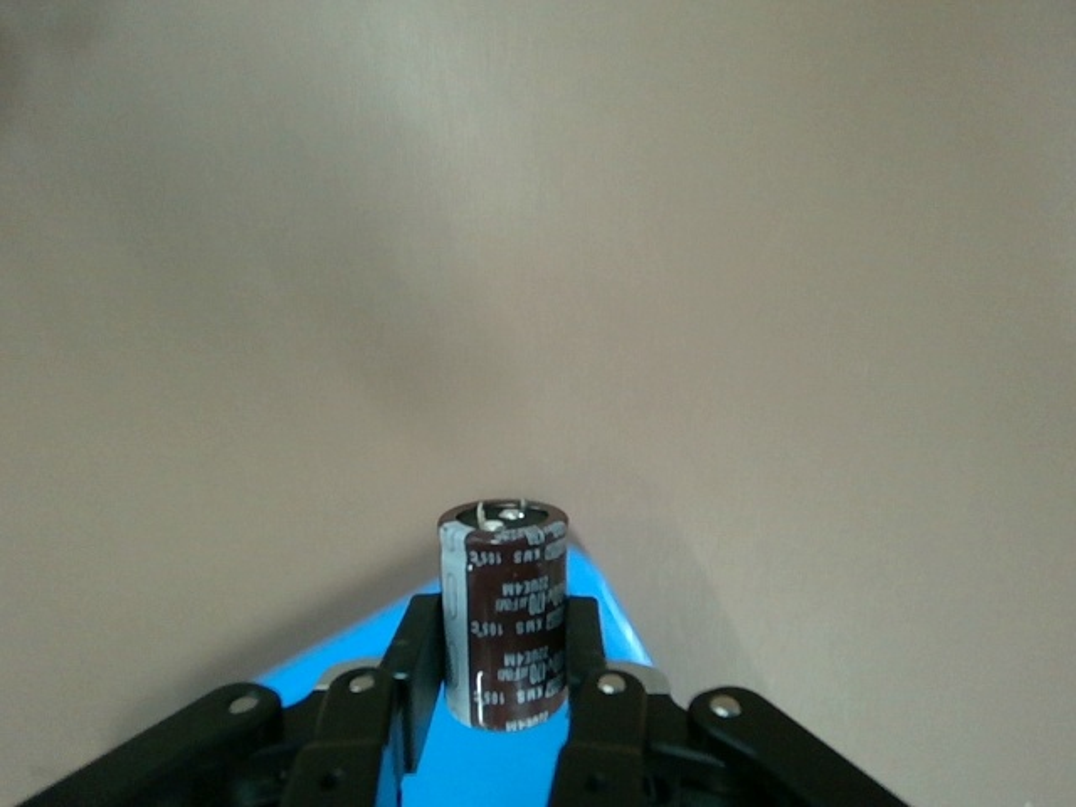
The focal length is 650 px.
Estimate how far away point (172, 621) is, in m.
0.321
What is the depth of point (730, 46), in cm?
31.3
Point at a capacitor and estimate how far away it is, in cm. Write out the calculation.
Pixel: (503, 614)
Edge pixels: (502, 500), (502, 732)
Size in pixels = 732 - 500 = 232 px
Real size: about 5.1 cm
Distance = focal length * real size / size in pixels = 650 * 5.1 / 232 = 14.3 cm
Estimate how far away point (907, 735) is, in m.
0.324
